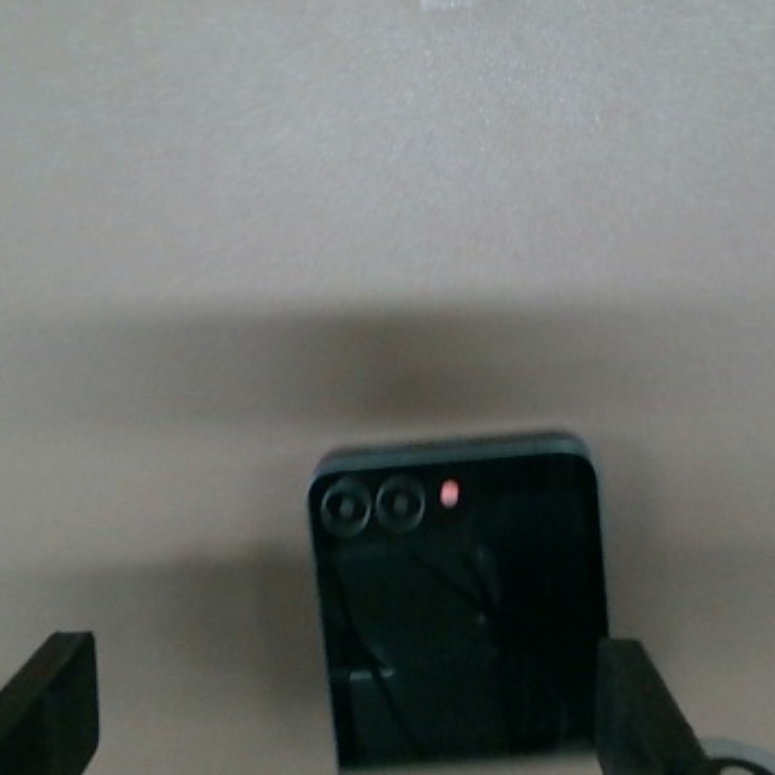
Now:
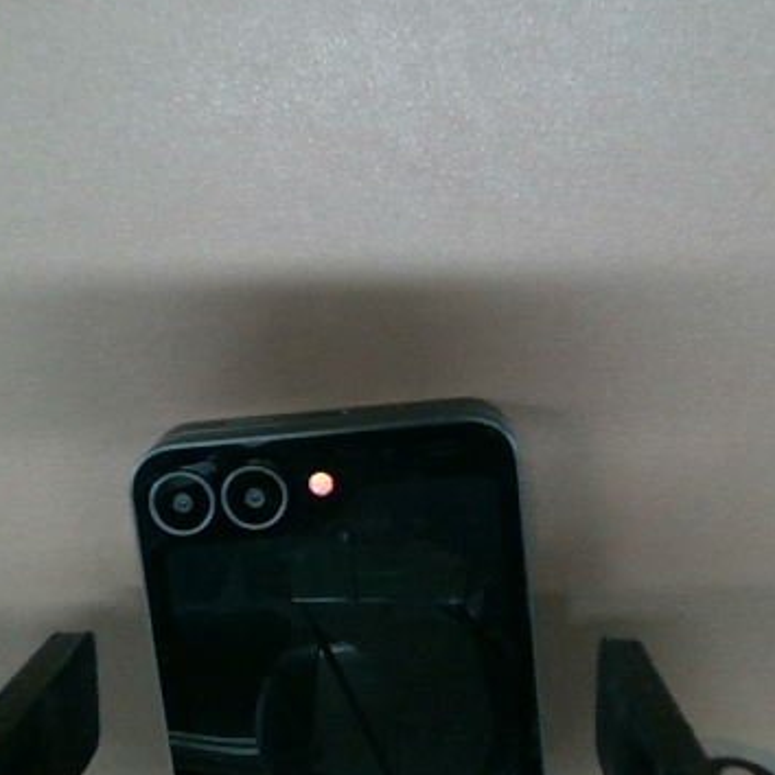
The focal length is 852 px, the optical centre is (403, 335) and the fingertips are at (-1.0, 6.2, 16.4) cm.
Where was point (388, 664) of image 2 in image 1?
[496, 627]
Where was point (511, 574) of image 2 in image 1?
[591, 562]
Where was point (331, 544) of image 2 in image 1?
[457, 539]
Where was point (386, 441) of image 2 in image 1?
[498, 465]
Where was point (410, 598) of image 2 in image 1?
[514, 578]
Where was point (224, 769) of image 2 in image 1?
[375, 711]
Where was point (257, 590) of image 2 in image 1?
[401, 571]
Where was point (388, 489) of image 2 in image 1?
[500, 499]
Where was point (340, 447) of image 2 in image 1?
[464, 470]
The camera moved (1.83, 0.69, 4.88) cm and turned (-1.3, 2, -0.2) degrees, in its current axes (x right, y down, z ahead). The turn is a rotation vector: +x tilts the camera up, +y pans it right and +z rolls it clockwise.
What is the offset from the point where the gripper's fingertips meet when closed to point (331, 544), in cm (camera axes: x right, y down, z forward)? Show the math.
Match in image 1: (457, 539)
Lens distortion: small
Without the rotation = (457, 539) rotated by (1.3, -2, 0.2) degrees = (426, 518)
Shift in x = 426 - 331 = 95 px
Pixels from centre = 426 - 403 = 23 px
Depth = (focal length × move right - pixels from centre × move ahead) / shift = (852 × 1.83 - 23 × 4.88) / 95 = (1559.16 - 112.24) / 95 = 1446.92 / 95 = 15.2 cm
Right of the camera = (x - centre x) × depth / focal length = (331 - 403) × 15.2 / 852 = -1.3 cm
Down from the camera = (y - centre y) × depth / focal length = (544 - 335) × 15.2 / 852 = 3.7 cm
Offset = (right, down, depth) - fingertips = (-1.3, 3.7, 15.2) - (-1.0, 6.2, 16.4) = (-0.3, -2.5, -1.2) cm
Between the fingers? no
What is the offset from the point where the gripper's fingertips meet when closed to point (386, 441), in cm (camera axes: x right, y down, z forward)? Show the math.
Match in image 1: (498, 465)
Lens distortion: small
Without the rotation = (498, 465) rotated by (1.3, -2, 0.2) degrees = (467, 445)
Shift in x = 467 - 386 = 81 px
Pixels from centre = 467 - 403 = 64 px
Depth = (focal length × move right - pixels from centre × move ahead) / shift = (852 × 1.83 - 64 × 4.88) / 81 = (1559.16 - 312.32) / 81 = 1246.84 / 81 = 15.4 cm
Right of the camera = (x - centre x) × depth / focal length = (386 - 403) × 15.4 / 852 = -0.3 cm
Down from the camera = (y - centre y) × depth / focal length = (441 - 335) × 15.4 / 852 = 1.9 cm
Offset = (right, down, depth) - fingertips = (-0.3, 1.9, 15.4) - (-1.0, 6.2, 16.4) = (0.7, -4.3, -1.0) cm
Between the fingers? no
